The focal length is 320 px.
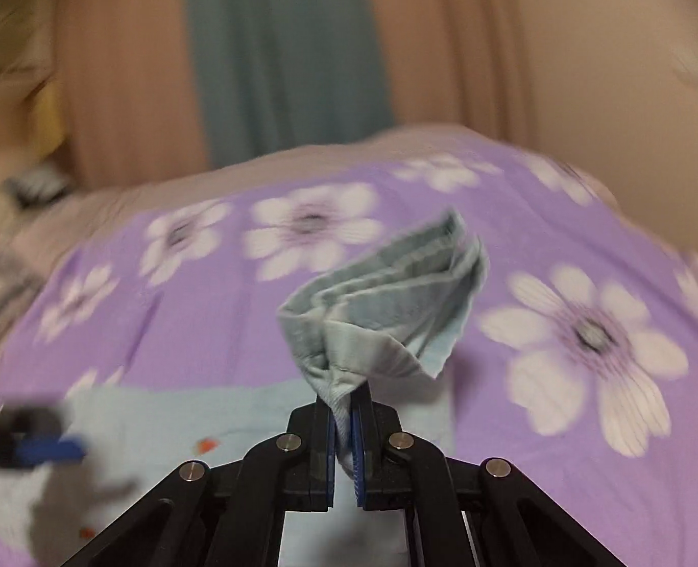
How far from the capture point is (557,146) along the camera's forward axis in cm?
103.7

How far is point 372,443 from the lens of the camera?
77 mm

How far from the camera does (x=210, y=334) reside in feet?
1.10

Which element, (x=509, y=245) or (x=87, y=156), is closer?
(x=509, y=245)

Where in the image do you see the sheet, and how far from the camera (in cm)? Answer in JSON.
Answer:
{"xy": [199, 348], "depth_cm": 31.5}

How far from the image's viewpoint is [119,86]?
974 mm

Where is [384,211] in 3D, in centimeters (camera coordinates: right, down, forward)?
(5.6, -11.3, 48.8)

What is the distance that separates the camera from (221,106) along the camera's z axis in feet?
3.63

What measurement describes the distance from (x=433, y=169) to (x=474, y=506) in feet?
1.82

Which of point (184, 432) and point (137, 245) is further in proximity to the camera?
point (137, 245)

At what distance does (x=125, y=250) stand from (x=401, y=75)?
3.755 feet

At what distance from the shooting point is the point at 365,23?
972 millimetres

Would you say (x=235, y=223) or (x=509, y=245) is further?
(x=235, y=223)

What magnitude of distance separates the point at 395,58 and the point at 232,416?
1.33 metres

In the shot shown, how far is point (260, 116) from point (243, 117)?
73 mm

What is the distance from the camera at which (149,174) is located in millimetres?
1216

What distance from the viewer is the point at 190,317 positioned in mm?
377

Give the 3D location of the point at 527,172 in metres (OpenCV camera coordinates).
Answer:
(0.326, -0.205, 0.493)
